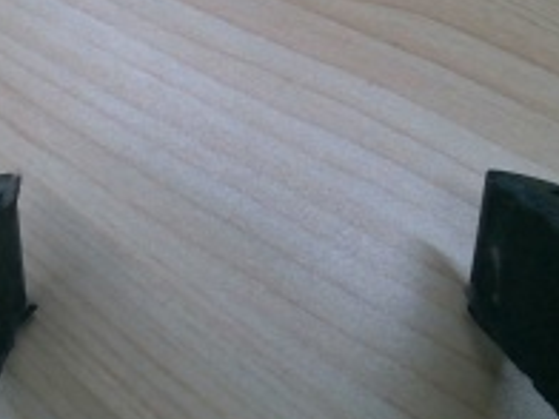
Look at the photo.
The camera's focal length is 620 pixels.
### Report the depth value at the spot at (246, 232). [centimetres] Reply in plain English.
The estimated depth of the spot at (246, 232) from the camera is 11.8 cm.

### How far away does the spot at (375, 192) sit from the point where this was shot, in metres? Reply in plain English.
In this image, the depth of the spot at (375, 192) is roughly 0.125 m.

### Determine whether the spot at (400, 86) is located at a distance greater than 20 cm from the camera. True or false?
False

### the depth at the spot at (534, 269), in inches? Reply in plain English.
The camera is separated from the spot at (534, 269) by 3.3 in.

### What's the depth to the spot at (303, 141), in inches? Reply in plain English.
The distance from the camera to the spot at (303, 141) is 5.0 in.

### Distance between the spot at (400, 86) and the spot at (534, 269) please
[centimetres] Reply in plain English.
The real-world distance between the spot at (400, 86) and the spot at (534, 269) is approximately 6.2 cm.

